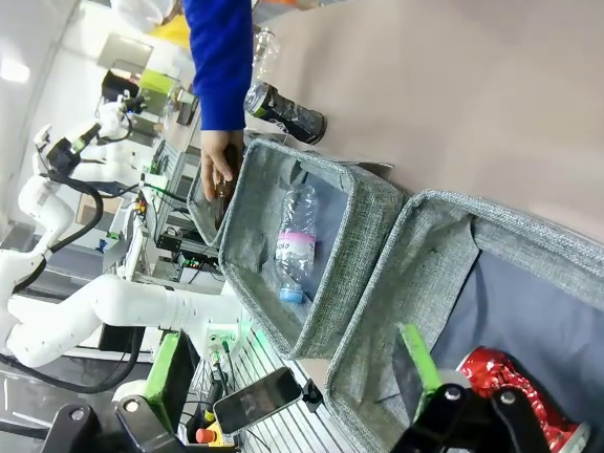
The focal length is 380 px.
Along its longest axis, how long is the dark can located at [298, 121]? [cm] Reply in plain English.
around 14.1 cm
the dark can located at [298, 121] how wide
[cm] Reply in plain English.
Maybe 4.6 cm.
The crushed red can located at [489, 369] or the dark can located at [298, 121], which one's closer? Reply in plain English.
The crushed red can, it seems.
